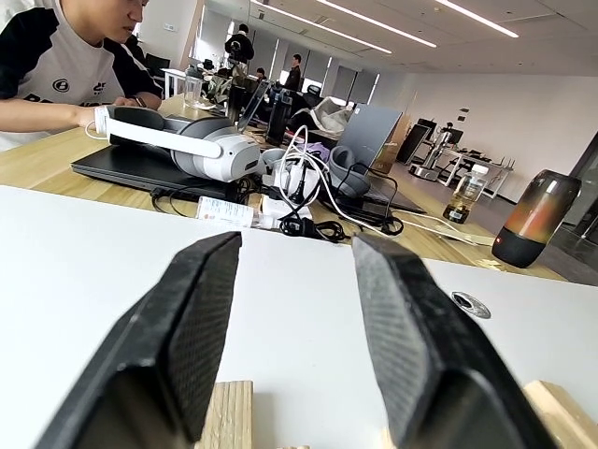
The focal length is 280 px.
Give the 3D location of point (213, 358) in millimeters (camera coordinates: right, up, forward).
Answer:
(-22, -33, 75)

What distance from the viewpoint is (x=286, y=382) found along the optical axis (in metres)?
0.230

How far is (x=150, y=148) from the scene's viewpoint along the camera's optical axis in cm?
54.3

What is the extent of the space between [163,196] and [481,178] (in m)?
0.850

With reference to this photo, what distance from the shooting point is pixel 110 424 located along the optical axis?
0.047 meters

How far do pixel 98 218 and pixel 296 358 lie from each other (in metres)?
0.302

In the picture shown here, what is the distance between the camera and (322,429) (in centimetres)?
20.5

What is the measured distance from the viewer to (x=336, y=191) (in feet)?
2.392

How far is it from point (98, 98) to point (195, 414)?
108.8 centimetres

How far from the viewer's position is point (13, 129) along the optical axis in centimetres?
62.3

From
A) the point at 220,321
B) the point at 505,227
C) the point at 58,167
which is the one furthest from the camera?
the point at 505,227

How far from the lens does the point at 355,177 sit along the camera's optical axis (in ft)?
2.353

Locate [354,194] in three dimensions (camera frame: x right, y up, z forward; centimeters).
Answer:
(14.8, 9.8, 72.6)

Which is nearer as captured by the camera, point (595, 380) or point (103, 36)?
point (595, 380)

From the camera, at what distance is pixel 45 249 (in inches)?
11.24

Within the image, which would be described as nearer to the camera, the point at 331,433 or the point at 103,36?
the point at 331,433

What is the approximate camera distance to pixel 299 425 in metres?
0.203

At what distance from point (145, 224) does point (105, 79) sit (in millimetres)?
776

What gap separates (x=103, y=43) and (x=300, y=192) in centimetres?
77.2

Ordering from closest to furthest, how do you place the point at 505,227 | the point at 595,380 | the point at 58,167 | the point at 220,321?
the point at 220,321 → the point at 595,380 → the point at 58,167 → the point at 505,227

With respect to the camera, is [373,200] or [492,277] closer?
[492,277]

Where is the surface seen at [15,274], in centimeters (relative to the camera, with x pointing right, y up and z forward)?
(-24.9, -3.8, 24.8)
